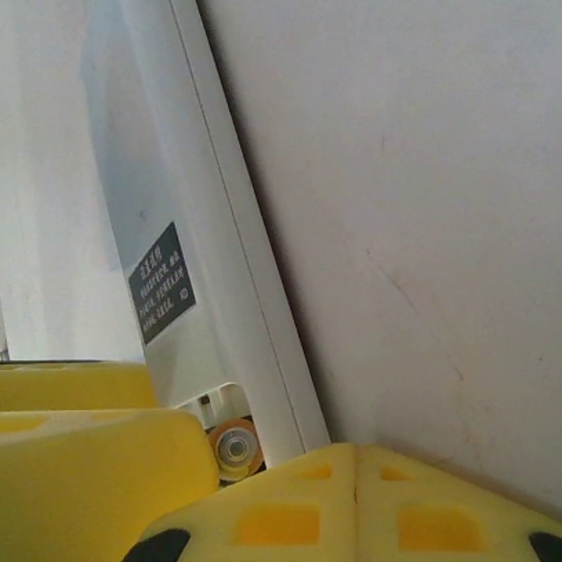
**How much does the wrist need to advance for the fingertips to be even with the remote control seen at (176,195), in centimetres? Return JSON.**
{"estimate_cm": 3.0}

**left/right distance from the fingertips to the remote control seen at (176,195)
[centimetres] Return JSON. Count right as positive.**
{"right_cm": -3.5}

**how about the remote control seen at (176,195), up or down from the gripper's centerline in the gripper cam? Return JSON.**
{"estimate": "up"}

